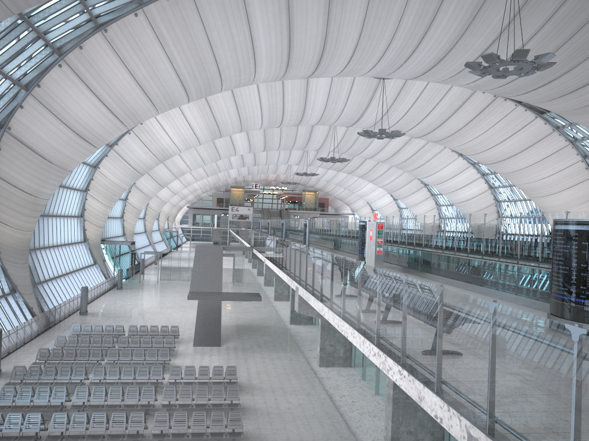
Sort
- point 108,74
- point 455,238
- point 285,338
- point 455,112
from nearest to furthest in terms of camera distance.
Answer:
point 455,238 → point 108,74 → point 285,338 → point 455,112

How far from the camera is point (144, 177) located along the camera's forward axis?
62.0 metres

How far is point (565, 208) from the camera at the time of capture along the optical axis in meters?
52.6

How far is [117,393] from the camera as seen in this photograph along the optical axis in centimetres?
1736

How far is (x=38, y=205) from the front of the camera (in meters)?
29.3

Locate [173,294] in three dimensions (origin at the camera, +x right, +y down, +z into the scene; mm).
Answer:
(-10529, 6458, 44570)

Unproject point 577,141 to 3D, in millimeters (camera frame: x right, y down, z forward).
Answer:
(25769, -7195, 46401)

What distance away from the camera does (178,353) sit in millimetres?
25013

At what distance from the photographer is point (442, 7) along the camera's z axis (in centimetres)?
2674

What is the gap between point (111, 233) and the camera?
5703cm

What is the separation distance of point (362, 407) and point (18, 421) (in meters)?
11.3

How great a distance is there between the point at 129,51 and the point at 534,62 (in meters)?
18.9

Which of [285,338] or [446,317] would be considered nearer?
[446,317]

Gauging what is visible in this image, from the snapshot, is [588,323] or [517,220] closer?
[588,323]

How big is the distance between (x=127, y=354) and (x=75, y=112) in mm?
12830

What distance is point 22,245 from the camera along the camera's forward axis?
29.0 m

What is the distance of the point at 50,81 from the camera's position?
24.4 metres

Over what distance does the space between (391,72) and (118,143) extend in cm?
2317

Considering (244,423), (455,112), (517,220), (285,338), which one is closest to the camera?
(517,220)

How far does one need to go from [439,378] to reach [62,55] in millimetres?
23986

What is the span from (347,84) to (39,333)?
1194 inches

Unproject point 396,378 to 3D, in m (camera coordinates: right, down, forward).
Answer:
(1.22, 1.89, 6.11)

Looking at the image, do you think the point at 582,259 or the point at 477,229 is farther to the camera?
the point at 477,229
